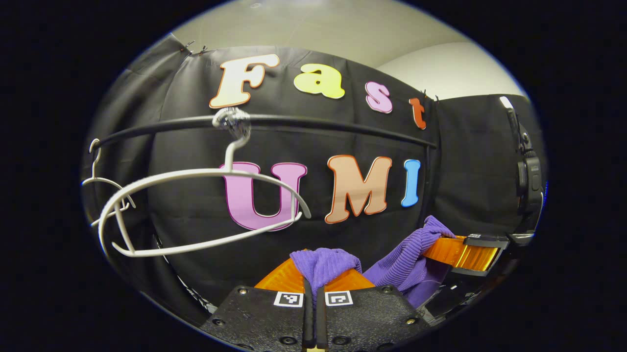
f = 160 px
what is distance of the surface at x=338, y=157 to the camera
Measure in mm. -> Maybe 556 millimetres.
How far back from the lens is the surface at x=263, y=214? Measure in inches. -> Approximately 20.6 inches.
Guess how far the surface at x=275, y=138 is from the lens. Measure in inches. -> Its depth is about 19.8 inches.
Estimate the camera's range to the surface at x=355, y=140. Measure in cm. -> About 60.2 centimetres from the camera.
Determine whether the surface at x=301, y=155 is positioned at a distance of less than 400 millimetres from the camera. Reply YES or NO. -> NO
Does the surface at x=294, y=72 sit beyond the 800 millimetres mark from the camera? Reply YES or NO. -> NO
